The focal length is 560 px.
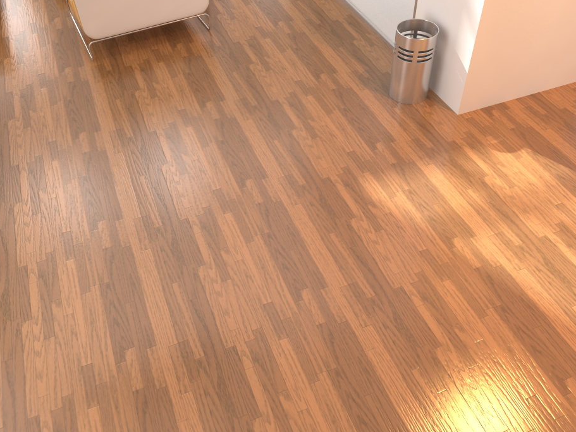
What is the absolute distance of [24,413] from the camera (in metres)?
2.20

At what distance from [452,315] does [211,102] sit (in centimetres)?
202

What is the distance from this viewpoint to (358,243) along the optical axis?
2748 millimetres

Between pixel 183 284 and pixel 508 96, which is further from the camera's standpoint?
pixel 508 96

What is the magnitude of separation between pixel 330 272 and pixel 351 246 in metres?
0.19

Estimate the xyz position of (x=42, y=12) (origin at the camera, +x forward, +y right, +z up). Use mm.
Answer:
(4508, -1989, 1646)

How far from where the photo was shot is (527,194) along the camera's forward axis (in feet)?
9.68

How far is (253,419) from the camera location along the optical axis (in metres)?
2.16

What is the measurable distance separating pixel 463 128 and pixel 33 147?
8.41ft

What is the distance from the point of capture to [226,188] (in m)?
3.04

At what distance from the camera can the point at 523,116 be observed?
134 inches

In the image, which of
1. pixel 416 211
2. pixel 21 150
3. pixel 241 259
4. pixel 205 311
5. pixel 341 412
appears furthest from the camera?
pixel 21 150

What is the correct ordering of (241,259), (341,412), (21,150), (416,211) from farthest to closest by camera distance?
(21,150) > (416,211) > (241,259) > (341,412)

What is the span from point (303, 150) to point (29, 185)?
1546mm

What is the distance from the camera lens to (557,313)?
245 centimetres

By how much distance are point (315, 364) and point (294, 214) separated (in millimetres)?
848

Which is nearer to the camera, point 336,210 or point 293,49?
point 336,210

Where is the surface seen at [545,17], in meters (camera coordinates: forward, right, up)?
(3.15, 1.45, 1.12)

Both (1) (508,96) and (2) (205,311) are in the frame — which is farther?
(1) (508,96)

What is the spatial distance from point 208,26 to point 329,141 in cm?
165

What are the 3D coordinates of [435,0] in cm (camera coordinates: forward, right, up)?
(331, 87, 128)

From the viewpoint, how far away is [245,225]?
112 inches

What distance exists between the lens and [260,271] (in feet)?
8.69
